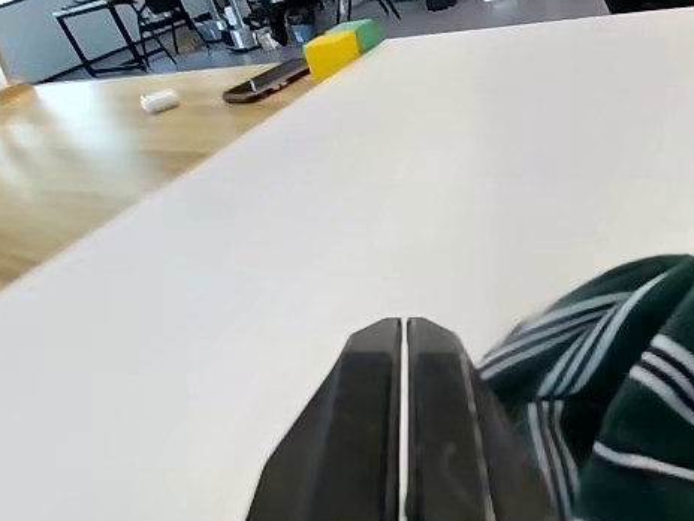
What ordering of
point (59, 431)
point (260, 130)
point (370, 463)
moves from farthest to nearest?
point (260, 130) → point (59, 431) → point (370, 463)

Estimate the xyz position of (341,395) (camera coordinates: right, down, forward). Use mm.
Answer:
(-1, 20, 68)

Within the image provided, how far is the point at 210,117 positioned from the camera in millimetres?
609

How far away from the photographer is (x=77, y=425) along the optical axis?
22.1cm

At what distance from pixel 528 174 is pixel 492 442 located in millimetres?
264

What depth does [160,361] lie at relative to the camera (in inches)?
9.50

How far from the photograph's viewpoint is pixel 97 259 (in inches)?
13.60

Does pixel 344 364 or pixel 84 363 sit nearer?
pixel 344 364

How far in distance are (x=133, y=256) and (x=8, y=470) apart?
15.7 centimetres

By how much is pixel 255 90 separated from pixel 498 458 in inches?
25.53

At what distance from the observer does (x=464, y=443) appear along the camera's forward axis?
0.059 m

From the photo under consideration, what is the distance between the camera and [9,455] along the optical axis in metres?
0.217

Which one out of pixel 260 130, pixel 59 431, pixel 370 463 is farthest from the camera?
pixel 260 130

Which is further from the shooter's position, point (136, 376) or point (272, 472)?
point (136, 376)

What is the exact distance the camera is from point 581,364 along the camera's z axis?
0.135 metres

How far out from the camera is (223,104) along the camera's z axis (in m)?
0.648

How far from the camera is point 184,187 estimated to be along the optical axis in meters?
0.407

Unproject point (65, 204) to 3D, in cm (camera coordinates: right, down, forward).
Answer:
(-27.5, -5.4, 47.9)

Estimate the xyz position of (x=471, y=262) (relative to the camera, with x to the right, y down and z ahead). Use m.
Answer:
(0.067, 0.001, 0.236)

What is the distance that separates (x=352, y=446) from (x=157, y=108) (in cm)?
72.0

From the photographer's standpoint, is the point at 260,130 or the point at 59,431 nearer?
the point at 59,431

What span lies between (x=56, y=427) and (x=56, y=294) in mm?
125

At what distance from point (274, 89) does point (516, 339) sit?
0.562 m
